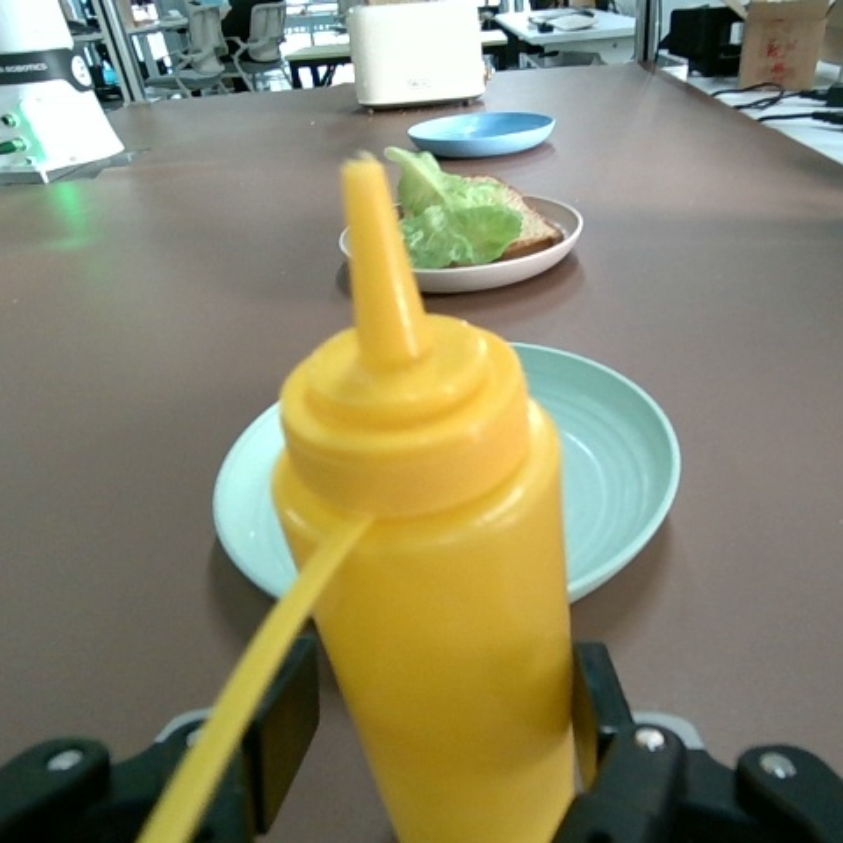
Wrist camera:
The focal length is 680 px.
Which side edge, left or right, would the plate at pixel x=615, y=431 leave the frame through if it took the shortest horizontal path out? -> right
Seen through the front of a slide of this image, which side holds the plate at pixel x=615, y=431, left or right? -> right
